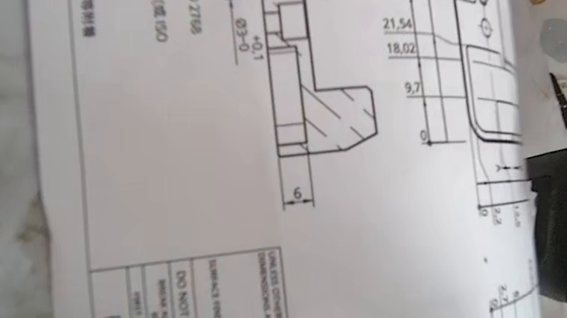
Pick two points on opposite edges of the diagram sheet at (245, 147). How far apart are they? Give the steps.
True size ~ 11.3 cm
Edge pixels: (40, 163), (518, 128)
Size in the image = sqrt((518 - 40)**2 + (163 - 128)**2) = 479 px
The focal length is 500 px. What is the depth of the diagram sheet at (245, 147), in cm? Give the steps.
Distance from the camera = focal length * true size / size in the image = 500 * 11.3 / 479 = 11.8 cm
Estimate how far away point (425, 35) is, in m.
0.118
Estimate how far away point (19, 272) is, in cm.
9.5
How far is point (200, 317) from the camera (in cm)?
10.5
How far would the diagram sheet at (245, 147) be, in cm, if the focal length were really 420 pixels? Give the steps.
Distance from the camera = focal length * true size / size in the image = 420 * 11.3 / 479 = 9.9 cm
